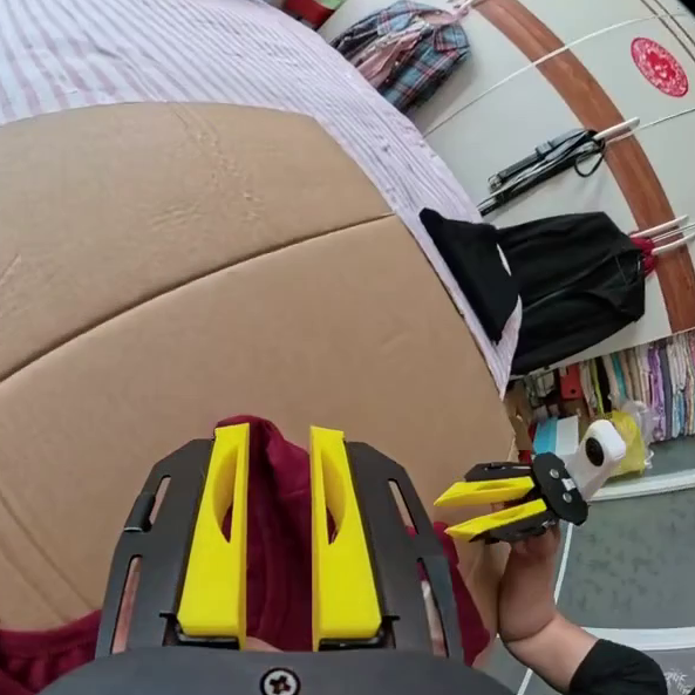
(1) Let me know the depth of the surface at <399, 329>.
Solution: 49.0 centimetres
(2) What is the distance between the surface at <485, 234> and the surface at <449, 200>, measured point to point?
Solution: 15.4 centimetres
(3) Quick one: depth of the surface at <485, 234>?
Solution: 98.5 centimetres
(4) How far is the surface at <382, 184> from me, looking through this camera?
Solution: 72.8 centimetres
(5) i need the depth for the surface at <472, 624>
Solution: 38.5 centimetres
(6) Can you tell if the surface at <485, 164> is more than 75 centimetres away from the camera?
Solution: yes
